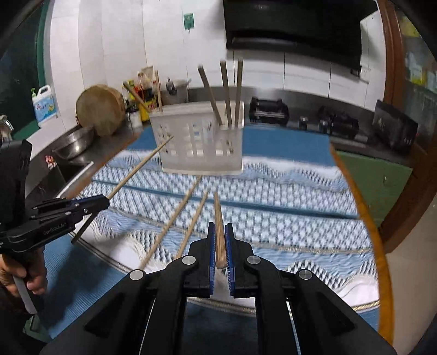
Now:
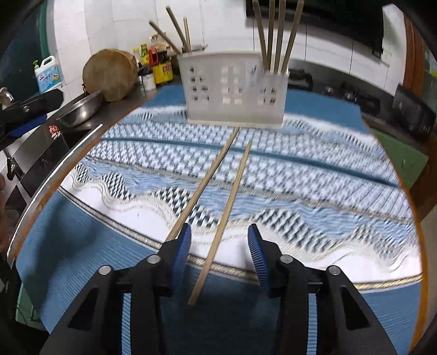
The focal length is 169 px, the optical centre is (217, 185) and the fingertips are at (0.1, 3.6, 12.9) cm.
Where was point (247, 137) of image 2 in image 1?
[207, 185]
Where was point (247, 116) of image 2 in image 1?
[208, 165]
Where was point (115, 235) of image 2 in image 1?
[104, 264]
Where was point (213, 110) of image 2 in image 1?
[181, 161]
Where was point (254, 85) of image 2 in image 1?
[212, 139]
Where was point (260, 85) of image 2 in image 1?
[216, 139]
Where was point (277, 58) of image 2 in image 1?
[229, 113]
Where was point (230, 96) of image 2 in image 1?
[193, 150]
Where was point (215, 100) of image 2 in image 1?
[181, 153]
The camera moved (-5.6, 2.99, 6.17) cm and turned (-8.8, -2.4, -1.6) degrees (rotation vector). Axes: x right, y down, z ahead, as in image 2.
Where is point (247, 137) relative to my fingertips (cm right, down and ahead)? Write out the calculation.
In image 1: (207, 185)
Lens distortion: small
With the camera's turn undone = (207, 185) rotated by (8.8, 2.4, 1.6) degrees = (214, 159)
Disparity in x = 214 − 247 = -33 px
Pixels from centre = 214 − 217 = -3 px
Depth = (focal length × move right − pixels from centre × move ahead) / disparity = (169 × (-5.6) − (-3) × 6.17) / (-33) = (-946.4 − (-18.51)) / (-33) = -927.89 / (-33) = 28.1 cm
Right of the camera ≈ 5.1 cm
Down from the camera ≈ -8.4 cm
Offset = (right, down, depth) − fingertips = (5.1, -8.4, 28.1) − (0.1, 3.6, 12.9) = (5.0, -12.0, 15.2) cm
Would closing now pinch that exact spot? no
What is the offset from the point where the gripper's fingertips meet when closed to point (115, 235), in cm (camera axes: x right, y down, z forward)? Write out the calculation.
In image 1: (104, 264)
Lens distortion: too large to triangulate
Depth by eye ≈ 17.1 cm
Right of the camera ≈ -12.4 cm
Down from the camera ≈ 6.0 cm
Offset = (right, down, depth) − fingertips = (-12.4, 6.0, 17.1) − (0.1, 3.6, 12.9) = (-12.5, 2.4, 4.2) cm
Would closing now pinch that exact spot? no
